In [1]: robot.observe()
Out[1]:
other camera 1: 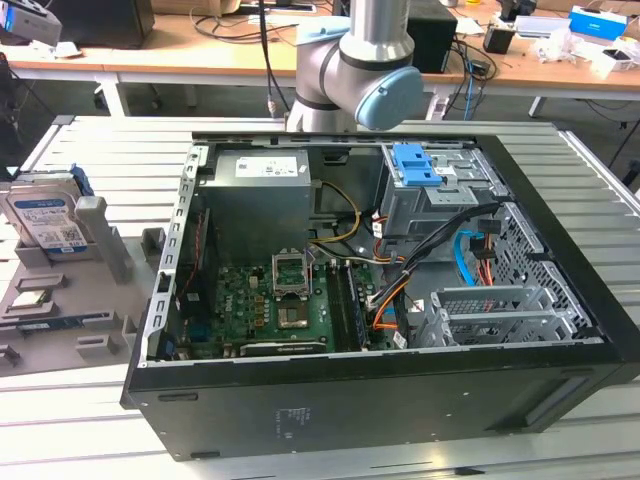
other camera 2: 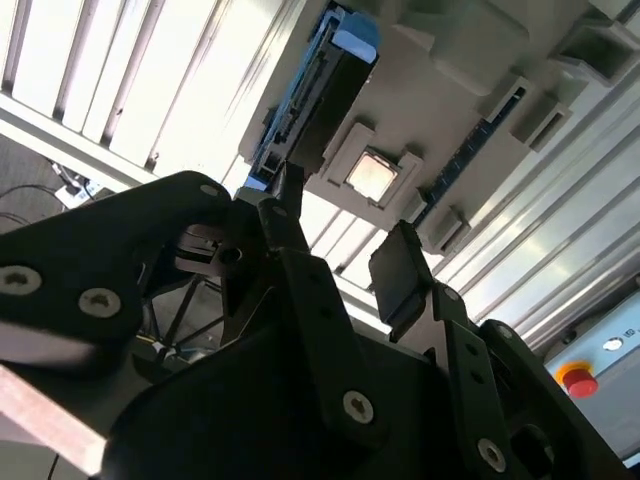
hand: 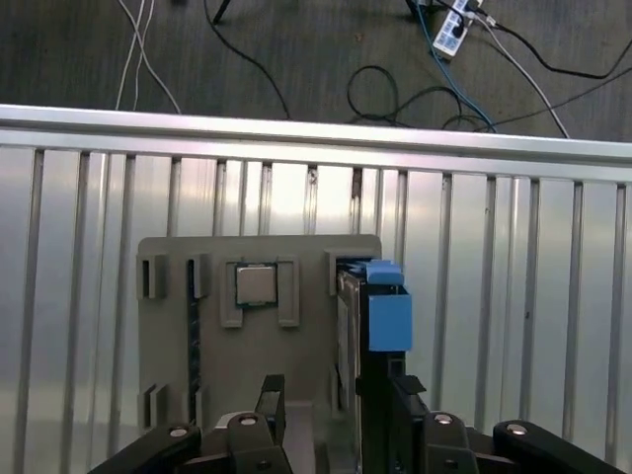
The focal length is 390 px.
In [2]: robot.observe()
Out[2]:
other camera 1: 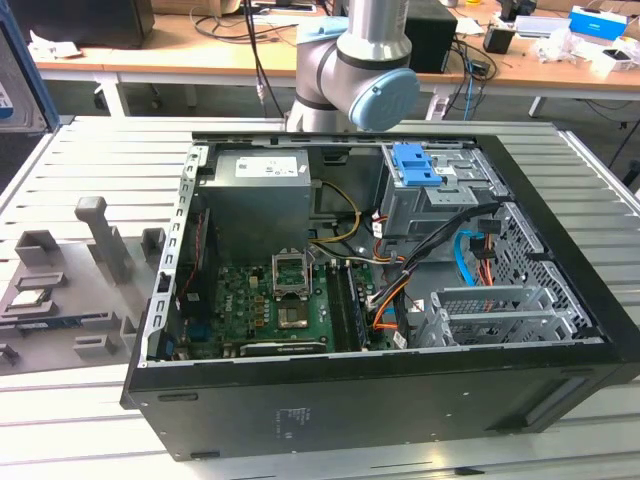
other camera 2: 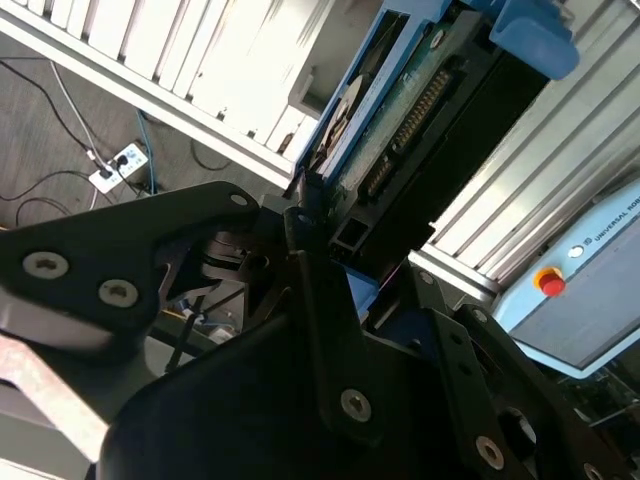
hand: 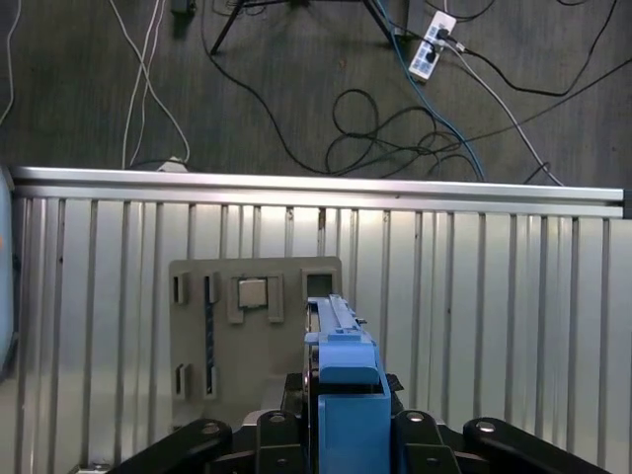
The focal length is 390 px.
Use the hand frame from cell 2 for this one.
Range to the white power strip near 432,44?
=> 52.0 inches.
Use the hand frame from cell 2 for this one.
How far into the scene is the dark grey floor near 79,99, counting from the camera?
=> 52.2 inches.
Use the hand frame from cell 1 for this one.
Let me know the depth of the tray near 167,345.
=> 13.0 inches.
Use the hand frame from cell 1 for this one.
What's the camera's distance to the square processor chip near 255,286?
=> 12.7 inches.
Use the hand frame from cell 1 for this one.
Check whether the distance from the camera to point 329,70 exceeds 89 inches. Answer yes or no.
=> No.
